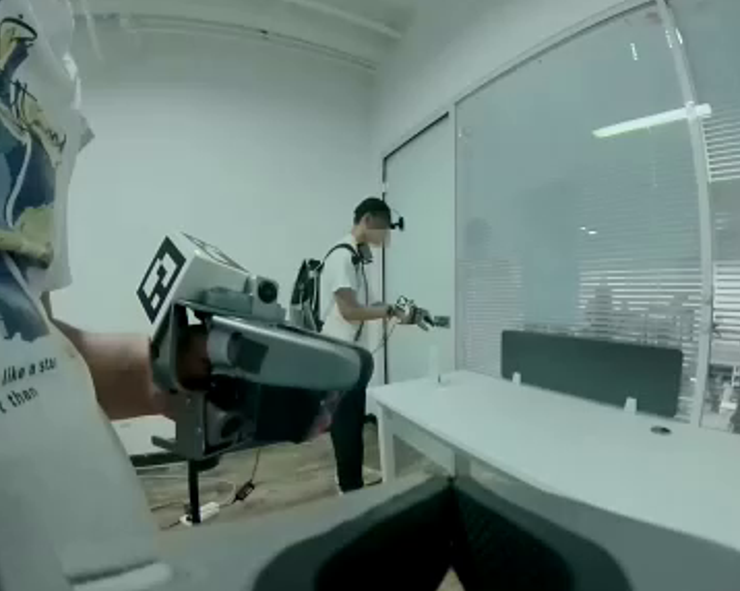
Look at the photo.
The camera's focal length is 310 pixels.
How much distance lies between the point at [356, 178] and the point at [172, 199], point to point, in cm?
147.2 centimetres or so.
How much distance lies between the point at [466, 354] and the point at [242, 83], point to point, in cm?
276.1 centimetres or so.
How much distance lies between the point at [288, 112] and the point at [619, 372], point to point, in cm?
295.5 centimetres or so.
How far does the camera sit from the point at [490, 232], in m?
Somewhere near 1.486 metres.
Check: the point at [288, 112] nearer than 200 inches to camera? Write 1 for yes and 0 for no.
1
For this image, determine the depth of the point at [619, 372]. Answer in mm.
Somewhere near 850 millimetres.
